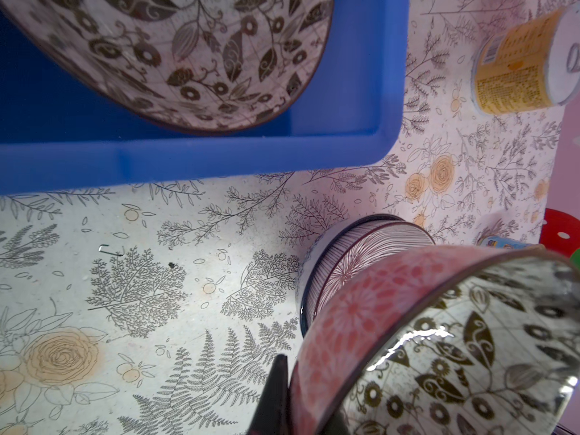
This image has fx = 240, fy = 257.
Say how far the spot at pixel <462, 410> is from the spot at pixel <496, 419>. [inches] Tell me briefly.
Just about 0.5 inches.
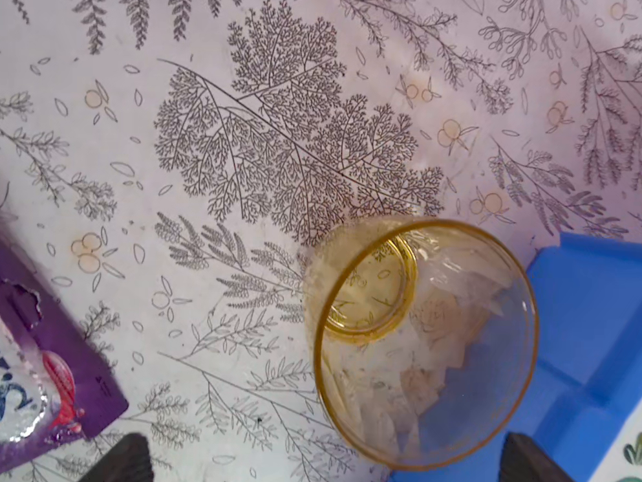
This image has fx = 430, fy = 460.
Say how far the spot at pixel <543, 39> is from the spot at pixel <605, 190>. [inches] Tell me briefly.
Just about 3.8 inches.
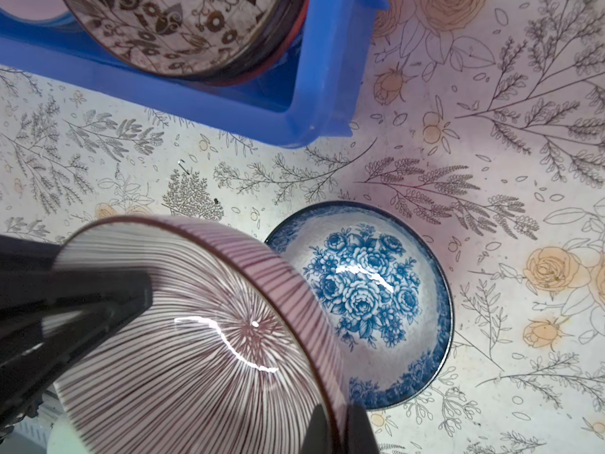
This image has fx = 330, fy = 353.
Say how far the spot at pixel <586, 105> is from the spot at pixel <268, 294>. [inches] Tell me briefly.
Just about 7.6 inches.
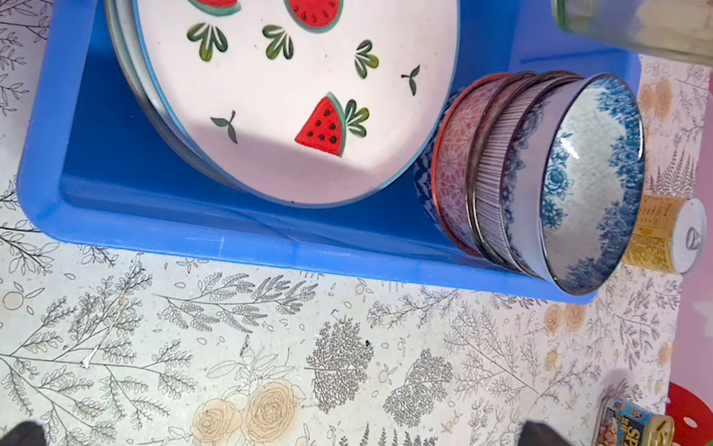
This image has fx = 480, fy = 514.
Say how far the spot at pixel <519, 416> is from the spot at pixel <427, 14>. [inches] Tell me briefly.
Just about 14.9 inches.
